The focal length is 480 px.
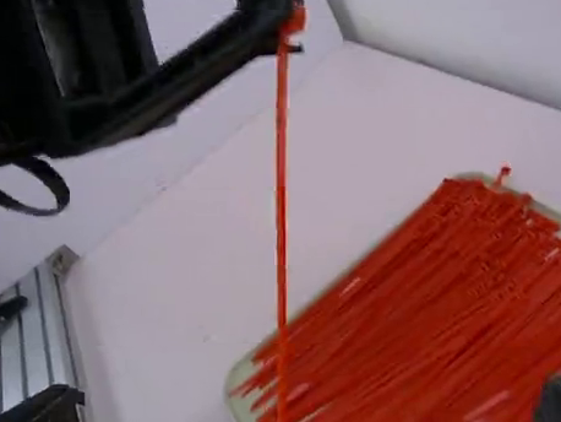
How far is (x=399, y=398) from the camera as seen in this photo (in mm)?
412

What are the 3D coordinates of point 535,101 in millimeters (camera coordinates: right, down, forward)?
(329, -141, 605)

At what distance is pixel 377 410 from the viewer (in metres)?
0.415

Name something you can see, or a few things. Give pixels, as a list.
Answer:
- red cable tie (278, 239)

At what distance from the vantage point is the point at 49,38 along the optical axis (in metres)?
0.147

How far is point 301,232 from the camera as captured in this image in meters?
0.621

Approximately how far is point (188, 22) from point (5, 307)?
520 mm

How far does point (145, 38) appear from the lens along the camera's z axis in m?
0.172

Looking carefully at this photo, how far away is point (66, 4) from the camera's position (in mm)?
148

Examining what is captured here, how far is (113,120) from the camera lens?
0.152 m

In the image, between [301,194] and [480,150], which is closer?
[480,150]

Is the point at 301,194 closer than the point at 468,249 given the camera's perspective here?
No

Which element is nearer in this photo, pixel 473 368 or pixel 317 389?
pixel 473 368

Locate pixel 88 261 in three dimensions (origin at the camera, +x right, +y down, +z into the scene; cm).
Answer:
(-32.3, 8.6, 82.5)

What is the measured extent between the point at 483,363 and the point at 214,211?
0.459 meters

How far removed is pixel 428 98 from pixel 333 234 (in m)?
0.253

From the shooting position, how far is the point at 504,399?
1.212 feet

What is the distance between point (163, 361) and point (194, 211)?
25.6 cm
